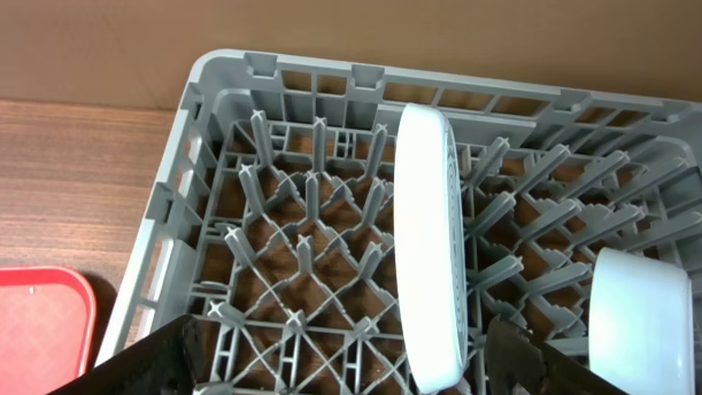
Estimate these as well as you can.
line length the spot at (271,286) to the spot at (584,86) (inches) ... 13.9
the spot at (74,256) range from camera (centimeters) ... 34.0
